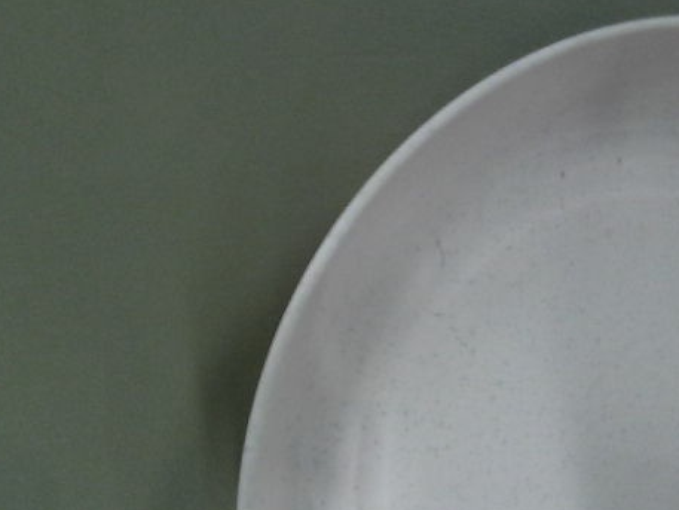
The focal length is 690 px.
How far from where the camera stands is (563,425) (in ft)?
0.608

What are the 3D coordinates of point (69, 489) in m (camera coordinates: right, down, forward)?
(-0.066, 0.057, 0.167)

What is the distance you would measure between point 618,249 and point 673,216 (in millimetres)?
19

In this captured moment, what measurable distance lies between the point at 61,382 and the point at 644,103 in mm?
160

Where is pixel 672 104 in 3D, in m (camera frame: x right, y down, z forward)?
(0.085, -0.038, 0.178)

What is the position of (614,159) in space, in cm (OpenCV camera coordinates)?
(7.3, -2.5, 18.3)

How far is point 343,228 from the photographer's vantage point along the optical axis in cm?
15.2

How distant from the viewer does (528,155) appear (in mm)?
173

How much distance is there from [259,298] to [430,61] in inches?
2.99

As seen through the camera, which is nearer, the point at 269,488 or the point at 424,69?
the point at 269,488

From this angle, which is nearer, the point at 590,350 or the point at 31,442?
the point at 31,442

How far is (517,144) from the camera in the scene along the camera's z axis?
169 millimetres

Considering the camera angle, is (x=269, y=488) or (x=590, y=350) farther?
(x=590, y=350)

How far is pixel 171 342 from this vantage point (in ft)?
0.560

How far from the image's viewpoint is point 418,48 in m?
0.181

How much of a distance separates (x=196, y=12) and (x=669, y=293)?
146 mm

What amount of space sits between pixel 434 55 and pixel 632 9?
0.195 ft

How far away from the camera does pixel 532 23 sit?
0.187m

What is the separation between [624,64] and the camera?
0.167 metres

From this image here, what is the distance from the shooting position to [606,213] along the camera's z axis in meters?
0.186

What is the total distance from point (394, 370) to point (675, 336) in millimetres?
82
